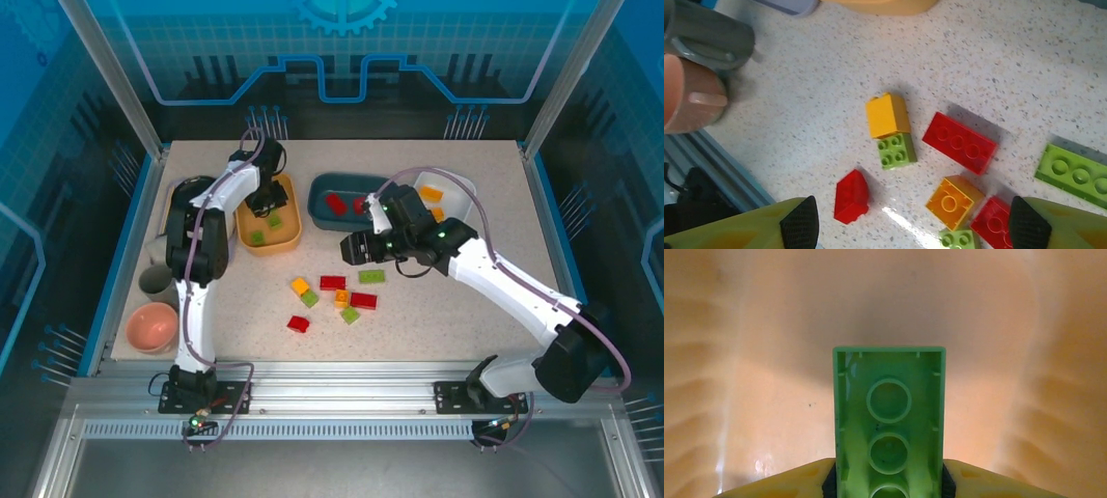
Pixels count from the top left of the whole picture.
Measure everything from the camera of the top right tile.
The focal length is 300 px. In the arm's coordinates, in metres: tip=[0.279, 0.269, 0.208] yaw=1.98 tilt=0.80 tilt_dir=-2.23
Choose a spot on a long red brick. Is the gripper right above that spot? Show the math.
Long red brick: pixel (959, 142)
Going straight down, the gripper lands at: (1009, 182)
Offset right in the image ≈ -0.038 m
Offset up in the image ≈ 0.035 m
Image right, in the arm's axes = (cos(yaw), sin(yaw)) = (cos(1.98), sin(1.98)) = (-0.398, 0.917)
Image up, in the arm's axes = (-sin(yaw), cos(yaw)) = (-0.917, -0.398)
Move = offset right × image right + offset up × image up = -0.038 × (-0.398, 0.917) + 0.035 × (-0.917, -0.398) = (-0.017, -0.049) m
Target = tip + move = (0.279, 0.269) + (-0.017, -0.049) = (0.262, 0.220) m
Length of the move = √((-0.017)² + (-0.049)²) = 0.052 m
Lined up (within 0.02 m)? 0.052 ≥ 0.02, so no
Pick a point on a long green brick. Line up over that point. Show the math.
Long green brick: pixel (1082, 178)
Going straight down, the gripper lands at: (1009, 182)
Offset right in the image ≈ 0.057 m
Offset up in the image ≈ 0.004 m
Image right, in the arm's axes = (cos(yaw), sin(yaw)) = (cos(1.98), sin(1.98)) = (-0.398, 0.917)
Image up, in the arm's axes = (-sin(yaw), cos(yaw)) = (-0.917, -0.398)
Move = offset right × image right + offset up × image up = 0.057 × (-0.398, 0.917) + 0.004 × (-0.917, -0.398) = (-0.026, 0.051) m
Target = tip + move = (0.279, 0.269) + (-0.026, 0.051) = (0.253, 0.320) m
Length of the move = √((-0.026)² + 0.051²) = 0.057 m
Lined up already (within 0.02 m)? 0.057 ≥ 0.02, so no
